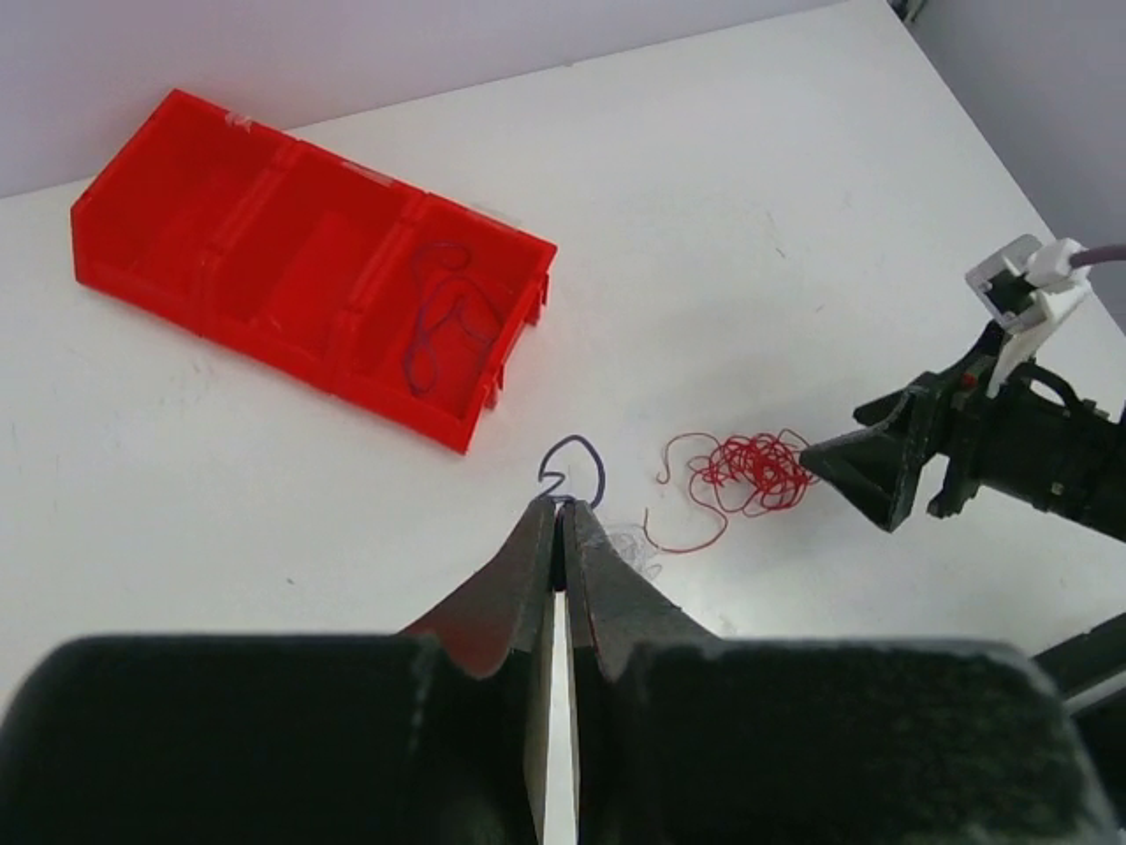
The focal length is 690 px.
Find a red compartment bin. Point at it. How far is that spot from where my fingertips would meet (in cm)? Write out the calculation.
Where the fingertips would meet: pixel (559, 513), depth ≈ 14.9 cm
Red compartment bin: pixel (370, 315), depth ≈ 53.7 cm
Ahead = object depth − fingertip depth = 53.7 − 14.9 = 38.8 cm
Right of the fingertips ≈ -15.2 cm
Down from the fingertips ≈ -10.9 cm
Total distance = √(ahead² + right² + down²) = √(38.8² + (-15.2)² + (-10.9)²) = 43.1 cm
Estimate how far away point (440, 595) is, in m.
0.54
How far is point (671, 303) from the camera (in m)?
0.64
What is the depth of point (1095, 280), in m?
0.71
